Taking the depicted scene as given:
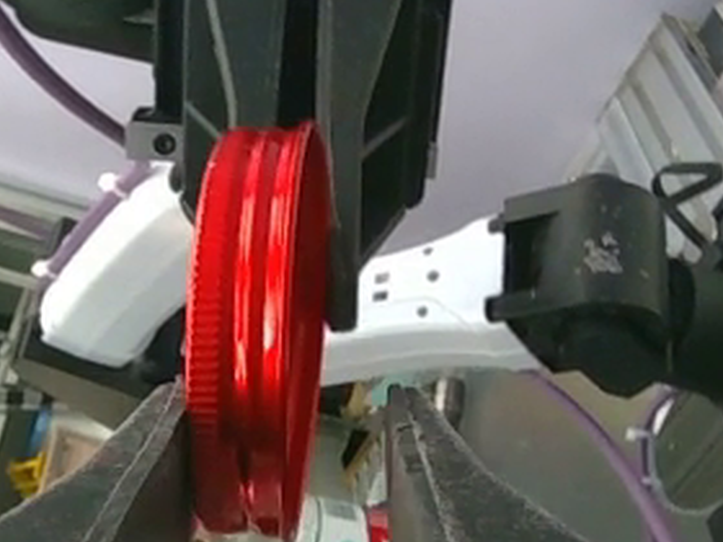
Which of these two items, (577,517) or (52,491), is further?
(577,517)

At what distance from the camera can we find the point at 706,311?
1.577 ft

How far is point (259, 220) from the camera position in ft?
0.477

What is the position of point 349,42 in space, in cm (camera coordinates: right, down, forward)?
(-0.2, -4.5, 20.1)

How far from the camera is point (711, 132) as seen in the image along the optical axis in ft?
2.063

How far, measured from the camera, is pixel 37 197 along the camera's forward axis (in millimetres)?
784

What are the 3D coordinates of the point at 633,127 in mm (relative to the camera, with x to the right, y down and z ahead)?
(191, -101, 715)

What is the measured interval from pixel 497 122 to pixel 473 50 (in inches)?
2.56

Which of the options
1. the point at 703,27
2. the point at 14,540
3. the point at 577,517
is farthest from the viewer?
the point at 703,27

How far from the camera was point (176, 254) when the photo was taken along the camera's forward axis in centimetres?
46.6

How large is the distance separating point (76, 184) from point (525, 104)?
34.8 cm

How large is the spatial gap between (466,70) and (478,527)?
676 mm

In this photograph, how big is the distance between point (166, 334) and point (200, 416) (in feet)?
1.386

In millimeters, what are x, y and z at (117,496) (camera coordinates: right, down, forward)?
(-24, 22, 100)

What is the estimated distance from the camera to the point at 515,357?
481mm

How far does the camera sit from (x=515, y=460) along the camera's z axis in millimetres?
746

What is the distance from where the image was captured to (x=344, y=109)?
19.5 cm

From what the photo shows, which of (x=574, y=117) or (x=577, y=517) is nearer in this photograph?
(x=577, y=517)

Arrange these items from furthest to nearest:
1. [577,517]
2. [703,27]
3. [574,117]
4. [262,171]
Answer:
[574,117], [703,27], [577,517], [262,171]

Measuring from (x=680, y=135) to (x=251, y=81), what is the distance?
1.686 ft

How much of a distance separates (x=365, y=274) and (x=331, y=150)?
1.049ft

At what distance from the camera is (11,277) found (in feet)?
8.608

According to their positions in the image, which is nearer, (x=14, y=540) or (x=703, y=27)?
(x=14, y=540)
